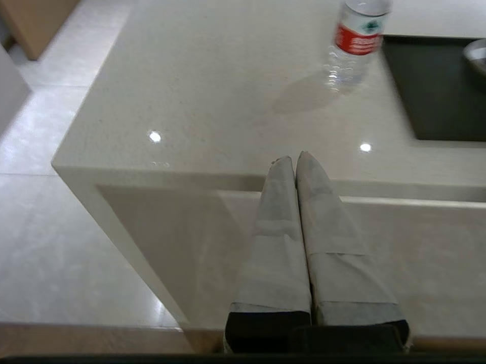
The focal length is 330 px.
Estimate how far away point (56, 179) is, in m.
1.467
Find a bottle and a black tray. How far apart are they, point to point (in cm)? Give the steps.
Bottle: at (350, 57), depth ≈ 46.6 cm
Black tray: at (453, 112), depth ≈ 47.7 cm
Gap in the image plane ≈ 17.6 cm
Depth gap = 47.7 - 46.6 = 1.1 cm
Distance = √(gap in the image plane² + depth gap²) = √(17.6² + 1.1²) = 17.6 cm
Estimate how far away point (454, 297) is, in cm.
118.6
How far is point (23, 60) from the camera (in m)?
1.997
